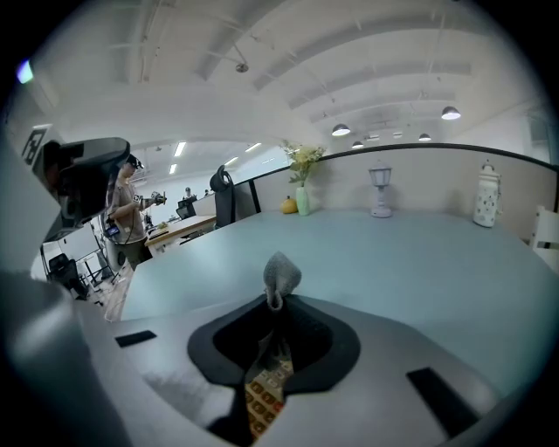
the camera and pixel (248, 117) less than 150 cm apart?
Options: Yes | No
No
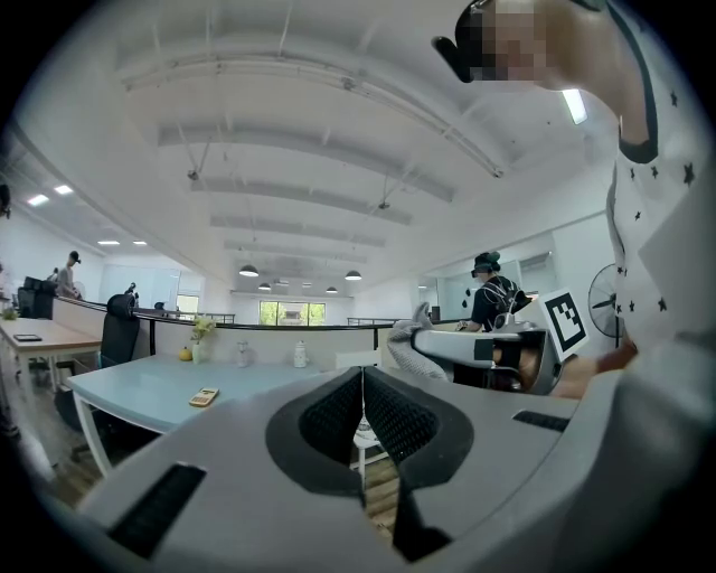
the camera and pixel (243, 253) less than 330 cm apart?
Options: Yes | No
No
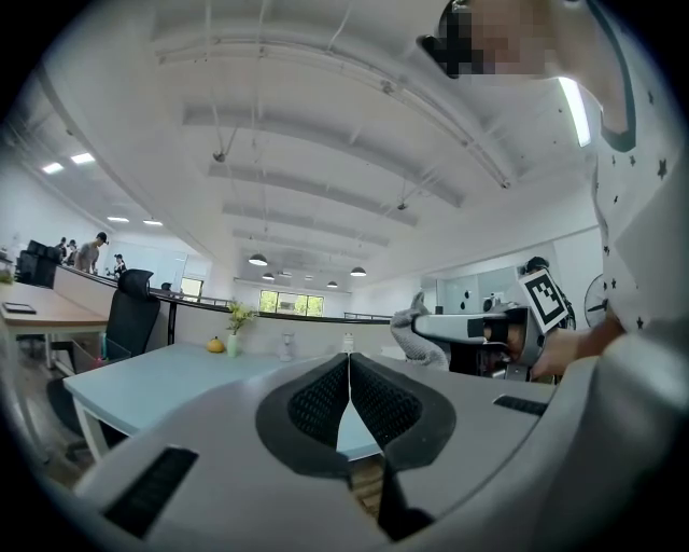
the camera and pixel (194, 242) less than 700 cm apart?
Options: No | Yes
Yes
